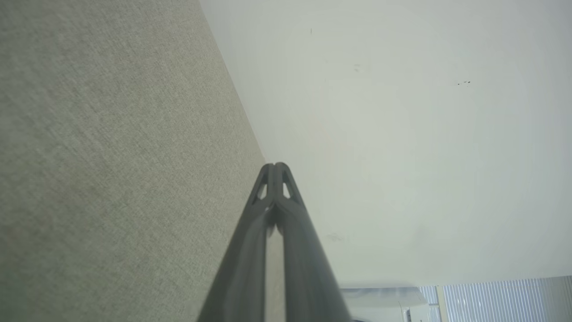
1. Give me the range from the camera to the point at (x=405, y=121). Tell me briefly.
Roughly 61.7 centimetres.
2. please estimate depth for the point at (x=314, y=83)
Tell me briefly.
That's 57.1 centimetres.
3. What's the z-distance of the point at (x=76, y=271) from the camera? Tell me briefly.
I'd say 12.0 centimetres.
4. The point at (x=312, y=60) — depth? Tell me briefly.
Estimated at 53.9 centimetres.
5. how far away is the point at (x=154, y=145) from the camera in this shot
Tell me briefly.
Approximately 18.6 centimetres.
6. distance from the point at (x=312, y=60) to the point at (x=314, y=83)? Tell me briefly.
~5.8 centimetres
